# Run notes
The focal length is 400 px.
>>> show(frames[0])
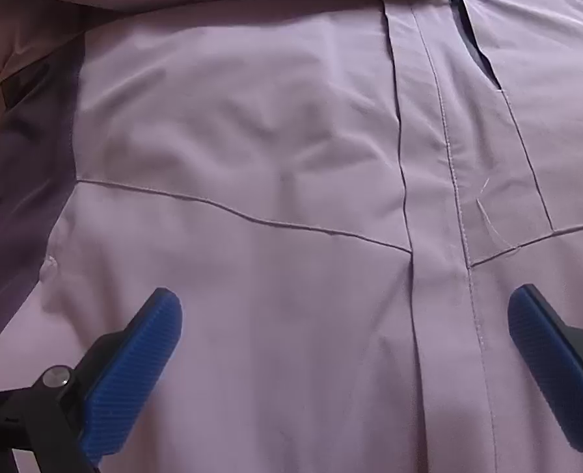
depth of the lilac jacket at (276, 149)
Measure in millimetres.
About 183 mm.
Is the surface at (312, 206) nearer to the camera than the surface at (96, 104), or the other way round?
The surface at (312, 206).
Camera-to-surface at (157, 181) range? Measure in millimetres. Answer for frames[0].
About 180 mm.
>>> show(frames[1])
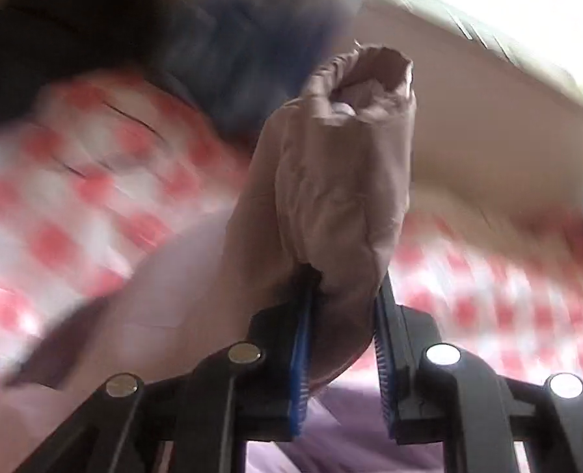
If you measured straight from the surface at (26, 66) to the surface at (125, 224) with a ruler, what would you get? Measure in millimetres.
About 292 mm.
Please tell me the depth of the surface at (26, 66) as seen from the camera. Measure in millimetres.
About 467 mm.
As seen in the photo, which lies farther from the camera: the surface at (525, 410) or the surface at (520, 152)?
The surface at (520, 152).
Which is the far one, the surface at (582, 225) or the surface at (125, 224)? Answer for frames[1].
The surface at (582, 225).
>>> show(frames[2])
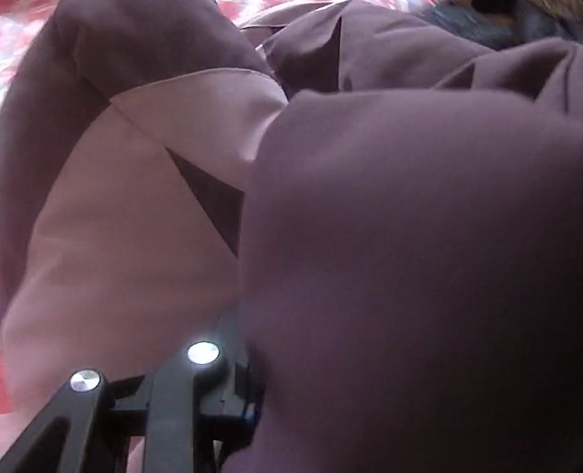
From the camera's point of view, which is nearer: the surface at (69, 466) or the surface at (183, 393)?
The surface at (69, 466).
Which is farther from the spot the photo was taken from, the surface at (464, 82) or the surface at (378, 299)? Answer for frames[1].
The surface at (464, 82).
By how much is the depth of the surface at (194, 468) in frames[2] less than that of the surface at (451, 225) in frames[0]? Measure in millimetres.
113 mm.
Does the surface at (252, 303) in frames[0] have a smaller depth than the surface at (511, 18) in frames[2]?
Yes.
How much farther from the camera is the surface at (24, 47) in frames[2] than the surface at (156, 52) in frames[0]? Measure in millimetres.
370 mm.
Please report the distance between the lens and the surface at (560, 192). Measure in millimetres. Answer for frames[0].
About 162 mm.
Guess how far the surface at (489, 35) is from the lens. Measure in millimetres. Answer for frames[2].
About 586 mm.
